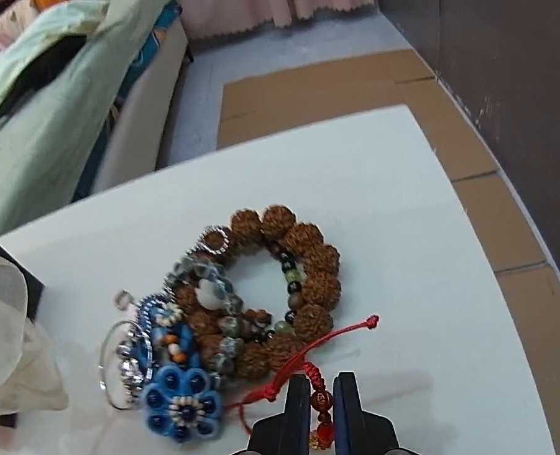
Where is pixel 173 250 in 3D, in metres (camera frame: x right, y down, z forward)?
(-0.068, 0.013, 0.238)

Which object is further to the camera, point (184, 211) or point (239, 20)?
point (239, 20)

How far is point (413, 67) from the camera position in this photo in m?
1.090

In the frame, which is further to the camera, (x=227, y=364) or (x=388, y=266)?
(x=388, y=266)

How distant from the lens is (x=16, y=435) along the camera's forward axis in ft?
0.596

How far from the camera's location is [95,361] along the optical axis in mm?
202

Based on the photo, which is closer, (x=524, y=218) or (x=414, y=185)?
(x=414, y=185)

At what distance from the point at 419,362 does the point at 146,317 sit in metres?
0.140

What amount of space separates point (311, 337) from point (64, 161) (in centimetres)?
52.7

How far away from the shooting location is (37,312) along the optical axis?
0.242 meters

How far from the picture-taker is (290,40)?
140.5 cm

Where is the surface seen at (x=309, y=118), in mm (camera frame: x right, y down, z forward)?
(75, -300, 1021)

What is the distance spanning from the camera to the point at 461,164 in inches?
31.11

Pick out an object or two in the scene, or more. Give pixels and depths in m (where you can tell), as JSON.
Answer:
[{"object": "blue beaded flower", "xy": [183, 405], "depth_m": 0.152}, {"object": "worktop", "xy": [468, 346], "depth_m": 0.151}, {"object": "silver bangle", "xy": [112, 365]}, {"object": "black gift box", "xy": [33, 288], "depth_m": 0.244}]

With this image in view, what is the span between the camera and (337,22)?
4.709ft

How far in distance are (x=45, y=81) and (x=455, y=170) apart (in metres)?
0.885

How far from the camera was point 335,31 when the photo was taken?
138.1 cm

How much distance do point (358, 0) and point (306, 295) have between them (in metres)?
1.572
